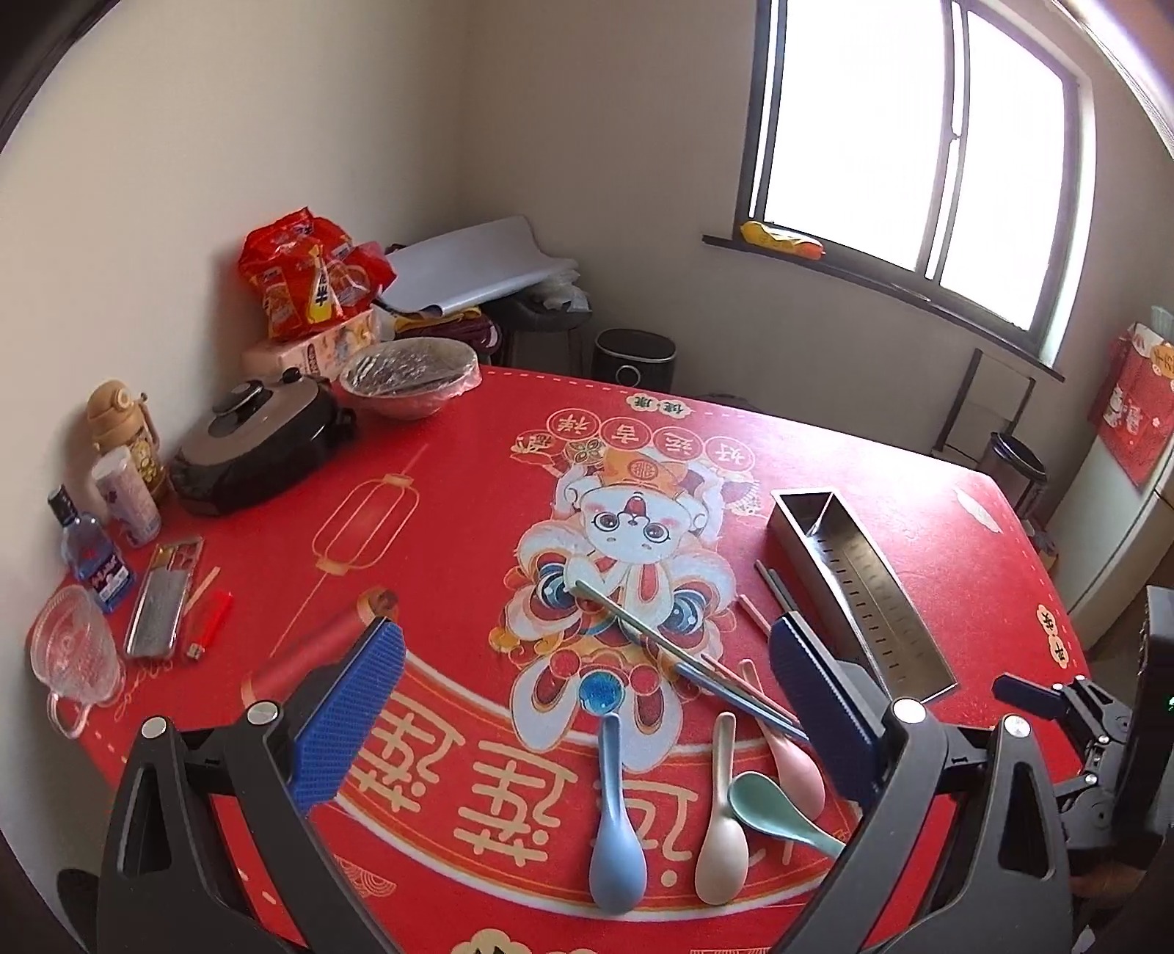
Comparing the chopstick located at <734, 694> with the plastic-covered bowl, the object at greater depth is the plastic-covered bowl.
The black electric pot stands 9 cm high.
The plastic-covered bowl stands 8 cm high.
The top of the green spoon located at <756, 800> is 2 cm above the table.
